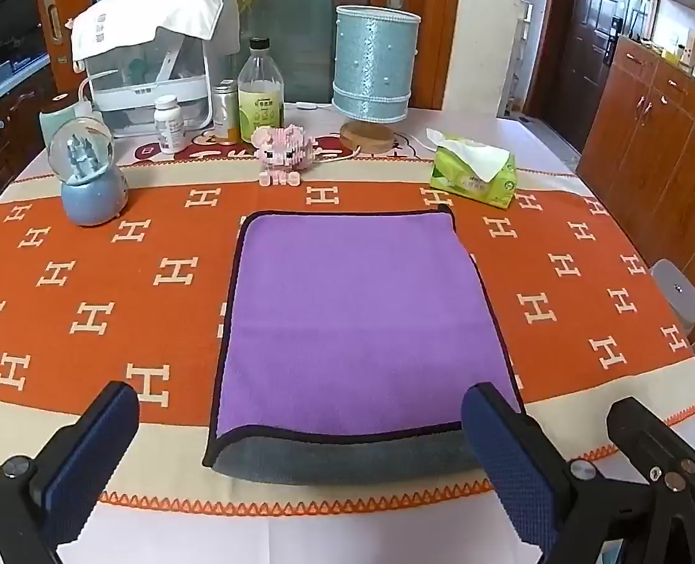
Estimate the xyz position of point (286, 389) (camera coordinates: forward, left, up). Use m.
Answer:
(0.337, 0.054, -0.097)

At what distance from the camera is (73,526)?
5.8 centimetres

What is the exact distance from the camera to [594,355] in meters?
0.398

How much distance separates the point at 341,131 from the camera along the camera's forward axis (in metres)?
0.670

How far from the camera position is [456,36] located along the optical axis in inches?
28.42

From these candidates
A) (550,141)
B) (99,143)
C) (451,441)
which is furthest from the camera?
(550,141)

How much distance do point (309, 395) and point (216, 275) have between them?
18.5 cm

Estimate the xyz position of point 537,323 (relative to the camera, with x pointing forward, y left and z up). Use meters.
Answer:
(0.425, -0.231, -0.050)

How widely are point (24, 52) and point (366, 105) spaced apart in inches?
81.02

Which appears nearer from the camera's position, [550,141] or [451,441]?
[451,441]

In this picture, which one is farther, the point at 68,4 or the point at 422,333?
the point at 68,4

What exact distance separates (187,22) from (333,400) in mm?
609

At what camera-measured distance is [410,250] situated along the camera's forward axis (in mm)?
478

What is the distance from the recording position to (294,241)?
466 mm

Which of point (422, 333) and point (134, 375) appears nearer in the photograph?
point (134, 375)

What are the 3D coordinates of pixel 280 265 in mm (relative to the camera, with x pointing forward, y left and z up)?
(438, 77, 19)

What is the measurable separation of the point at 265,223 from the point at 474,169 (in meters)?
0.306

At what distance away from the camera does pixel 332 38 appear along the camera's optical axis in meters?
0.746

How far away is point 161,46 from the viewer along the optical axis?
53.8cm

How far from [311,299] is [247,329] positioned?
0.076m

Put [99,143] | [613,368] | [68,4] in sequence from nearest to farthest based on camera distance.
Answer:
1. [613,368]
2. [99,143]
3. [68,4]

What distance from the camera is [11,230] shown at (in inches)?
17.39
